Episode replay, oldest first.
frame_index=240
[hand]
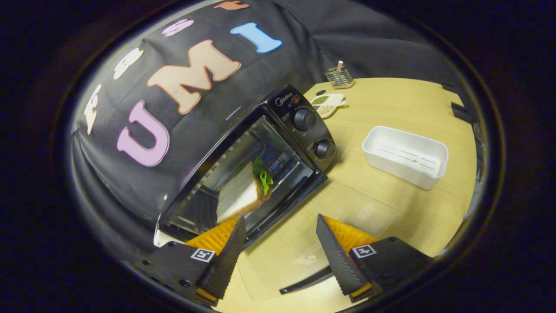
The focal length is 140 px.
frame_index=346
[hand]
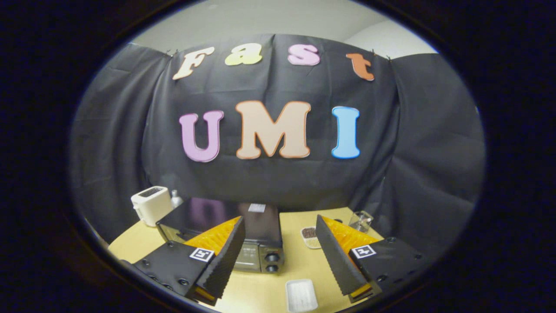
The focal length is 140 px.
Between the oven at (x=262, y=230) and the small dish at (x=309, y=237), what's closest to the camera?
the oven
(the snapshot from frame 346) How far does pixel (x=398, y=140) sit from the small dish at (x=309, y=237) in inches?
32.8 inches
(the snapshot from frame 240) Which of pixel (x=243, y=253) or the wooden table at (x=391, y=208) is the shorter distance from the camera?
the wooden table at (x=391, y=208)
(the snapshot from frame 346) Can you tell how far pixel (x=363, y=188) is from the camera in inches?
30.2 inches
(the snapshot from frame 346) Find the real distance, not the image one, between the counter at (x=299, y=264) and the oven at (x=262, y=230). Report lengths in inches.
8.7 inches
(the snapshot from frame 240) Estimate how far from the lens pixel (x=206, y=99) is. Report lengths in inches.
19.5 inches
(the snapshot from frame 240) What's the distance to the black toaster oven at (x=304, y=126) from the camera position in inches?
7.7 inches
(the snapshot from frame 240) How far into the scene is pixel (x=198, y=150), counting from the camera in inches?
22.7 inches
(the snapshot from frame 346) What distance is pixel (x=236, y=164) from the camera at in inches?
27.0 inches
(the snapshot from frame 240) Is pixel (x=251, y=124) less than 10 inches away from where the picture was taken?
yes
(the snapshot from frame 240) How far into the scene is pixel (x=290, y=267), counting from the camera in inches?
7.1 inches
